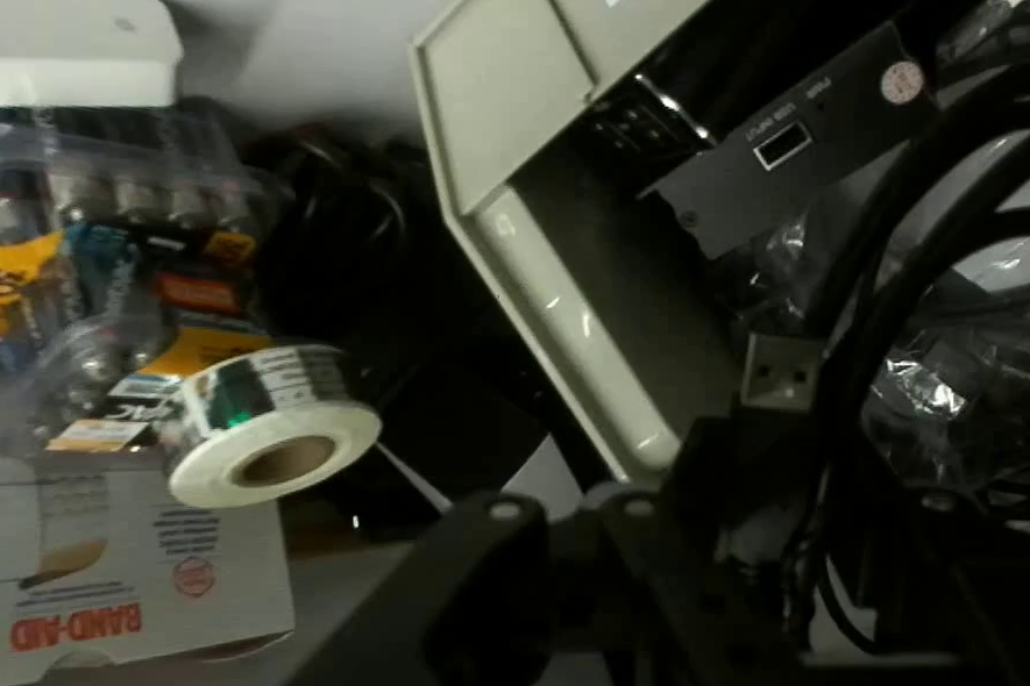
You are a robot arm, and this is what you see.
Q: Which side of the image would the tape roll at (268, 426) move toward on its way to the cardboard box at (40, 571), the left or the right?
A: Left
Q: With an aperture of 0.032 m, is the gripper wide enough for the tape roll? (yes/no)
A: No
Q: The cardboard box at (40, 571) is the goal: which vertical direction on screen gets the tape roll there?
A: Down
